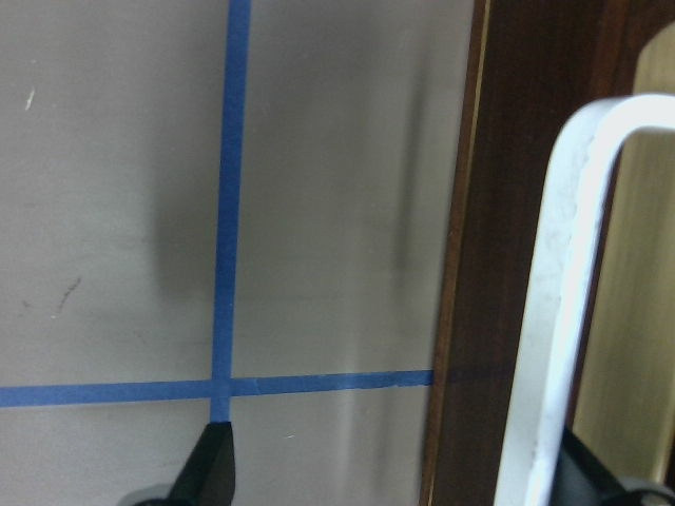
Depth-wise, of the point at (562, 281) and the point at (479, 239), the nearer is the point at (562, 281).
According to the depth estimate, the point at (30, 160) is twenty-one centimetres from the camera.
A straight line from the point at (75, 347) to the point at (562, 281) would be twenty-one centimetres long.
